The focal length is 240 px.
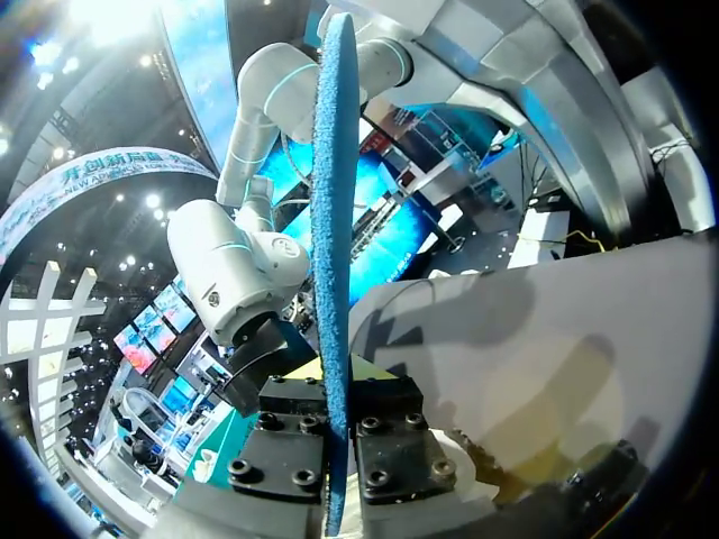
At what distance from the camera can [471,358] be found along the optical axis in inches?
10.86

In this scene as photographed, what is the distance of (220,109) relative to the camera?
3355 mm

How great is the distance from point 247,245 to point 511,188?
3.594 feet

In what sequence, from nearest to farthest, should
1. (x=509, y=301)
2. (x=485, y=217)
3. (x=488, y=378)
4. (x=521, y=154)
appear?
1. (x=488, y=378)
2. (x=509, y=301)
3. (x=521, y=154)
4. (x=485, y=217)

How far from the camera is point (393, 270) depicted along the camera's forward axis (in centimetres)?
247.6

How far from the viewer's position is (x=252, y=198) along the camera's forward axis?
0.522 meters

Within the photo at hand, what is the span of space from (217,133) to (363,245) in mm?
4056

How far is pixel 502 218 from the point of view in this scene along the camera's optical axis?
190.4cm

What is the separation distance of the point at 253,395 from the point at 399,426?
121 millimetres

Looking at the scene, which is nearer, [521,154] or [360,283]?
[521,154]

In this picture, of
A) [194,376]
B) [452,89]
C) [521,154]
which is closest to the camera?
[452,89]

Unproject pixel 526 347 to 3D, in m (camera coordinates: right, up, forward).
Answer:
(0.201, -0.091, 0.208)

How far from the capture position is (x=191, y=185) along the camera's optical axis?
4329 millimetres

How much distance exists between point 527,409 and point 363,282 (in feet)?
7.527

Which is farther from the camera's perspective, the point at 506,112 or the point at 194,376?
the point at 194,376

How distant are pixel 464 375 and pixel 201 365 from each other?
21.918ft

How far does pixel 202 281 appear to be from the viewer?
21.0 centimetres

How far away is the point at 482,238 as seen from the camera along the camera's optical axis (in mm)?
2010

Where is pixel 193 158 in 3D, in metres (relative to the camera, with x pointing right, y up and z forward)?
(-3.359, 2.346, 3.866)

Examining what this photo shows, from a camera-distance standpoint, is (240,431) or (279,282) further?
(240,431)

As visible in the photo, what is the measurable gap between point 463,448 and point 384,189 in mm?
2572

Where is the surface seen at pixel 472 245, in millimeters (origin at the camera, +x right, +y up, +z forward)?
(1177, 227, 2097)

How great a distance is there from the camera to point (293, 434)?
62 millimetres
